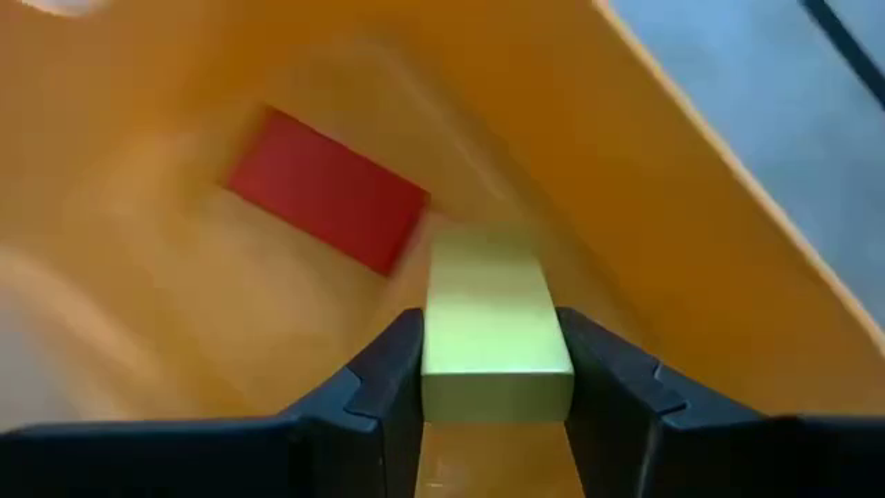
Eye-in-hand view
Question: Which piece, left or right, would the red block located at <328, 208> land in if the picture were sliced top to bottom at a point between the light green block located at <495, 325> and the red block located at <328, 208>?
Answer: Left.

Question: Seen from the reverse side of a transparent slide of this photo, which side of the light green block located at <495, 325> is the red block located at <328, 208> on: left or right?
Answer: Right.

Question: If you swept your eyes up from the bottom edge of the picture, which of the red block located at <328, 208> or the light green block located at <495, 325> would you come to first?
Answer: The light green block.

